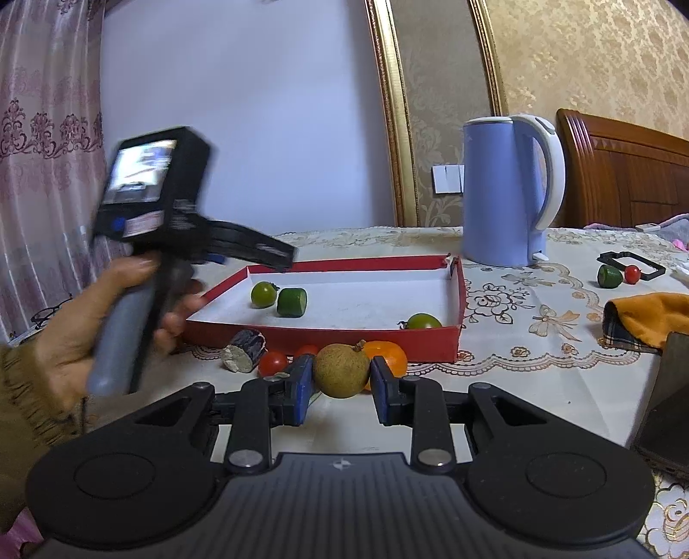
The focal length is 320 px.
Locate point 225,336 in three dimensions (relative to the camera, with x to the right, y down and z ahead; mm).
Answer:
(-120, 52, 319)

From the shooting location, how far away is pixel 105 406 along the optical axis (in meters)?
0.240

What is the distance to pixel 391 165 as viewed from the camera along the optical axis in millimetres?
946

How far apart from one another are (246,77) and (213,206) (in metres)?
0.520

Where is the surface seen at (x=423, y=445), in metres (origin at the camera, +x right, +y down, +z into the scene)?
(0.018, 0.034, 0.061)

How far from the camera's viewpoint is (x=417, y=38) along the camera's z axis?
2.590ft

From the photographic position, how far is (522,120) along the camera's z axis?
0.357 metres

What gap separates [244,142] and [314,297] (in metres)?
0.893

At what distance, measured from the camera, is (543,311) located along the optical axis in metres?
0.306

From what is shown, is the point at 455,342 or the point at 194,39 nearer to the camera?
the point at 455,342

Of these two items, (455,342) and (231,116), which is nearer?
(455,342)

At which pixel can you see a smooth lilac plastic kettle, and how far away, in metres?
(504,194), 0.417 metres

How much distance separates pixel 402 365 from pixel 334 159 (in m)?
0.961

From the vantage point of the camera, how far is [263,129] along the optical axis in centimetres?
103.7

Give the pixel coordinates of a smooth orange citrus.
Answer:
(390,356)

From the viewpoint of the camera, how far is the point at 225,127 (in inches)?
41.10

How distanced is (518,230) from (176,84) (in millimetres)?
1312

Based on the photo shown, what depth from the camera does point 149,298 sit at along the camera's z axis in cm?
17.9

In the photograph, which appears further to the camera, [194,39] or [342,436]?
[194,39]

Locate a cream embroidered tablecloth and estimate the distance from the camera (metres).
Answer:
[537,326], 0.282 metres
